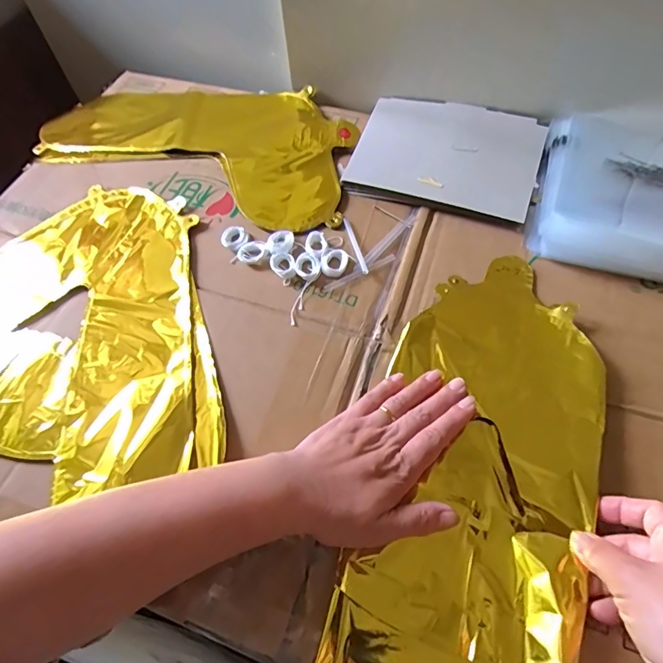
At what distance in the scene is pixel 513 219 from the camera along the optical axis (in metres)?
0.48

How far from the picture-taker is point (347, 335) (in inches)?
16.60

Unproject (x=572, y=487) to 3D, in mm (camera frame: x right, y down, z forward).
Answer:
(170, 110, 327)

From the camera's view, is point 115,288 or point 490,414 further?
point 115,288

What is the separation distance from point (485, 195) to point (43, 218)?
1.624ft

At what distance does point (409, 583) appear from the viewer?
12.49 inches

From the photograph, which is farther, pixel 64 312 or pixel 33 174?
pixel 33 174

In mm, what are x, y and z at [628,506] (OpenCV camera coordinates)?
(200, 118, 312)

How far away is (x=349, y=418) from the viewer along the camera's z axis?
0.36m

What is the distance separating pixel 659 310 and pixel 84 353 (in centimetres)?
52.0

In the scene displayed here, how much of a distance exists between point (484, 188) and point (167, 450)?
40.8 cm

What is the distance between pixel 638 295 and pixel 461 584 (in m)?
0.31

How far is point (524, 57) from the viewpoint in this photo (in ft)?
2.04

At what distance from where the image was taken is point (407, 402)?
366 millimetres

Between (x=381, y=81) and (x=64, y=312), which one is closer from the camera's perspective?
(x=64, y=312)

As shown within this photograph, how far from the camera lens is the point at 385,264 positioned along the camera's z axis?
0.47m

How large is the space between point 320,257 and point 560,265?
237 millimetres

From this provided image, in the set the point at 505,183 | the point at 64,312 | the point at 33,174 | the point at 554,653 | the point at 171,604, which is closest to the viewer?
the point at 554,653

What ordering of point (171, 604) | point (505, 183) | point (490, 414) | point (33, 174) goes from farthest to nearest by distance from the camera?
point (33, 174), point (505, 183), point (490, 414), point (171, 604)

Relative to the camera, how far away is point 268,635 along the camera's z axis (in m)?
0.31

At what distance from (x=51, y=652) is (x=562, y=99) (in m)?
0.79

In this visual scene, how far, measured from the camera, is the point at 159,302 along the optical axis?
44.4cm

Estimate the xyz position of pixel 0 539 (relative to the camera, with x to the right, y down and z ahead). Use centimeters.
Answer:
(-17.4, 10.9, 24.4)
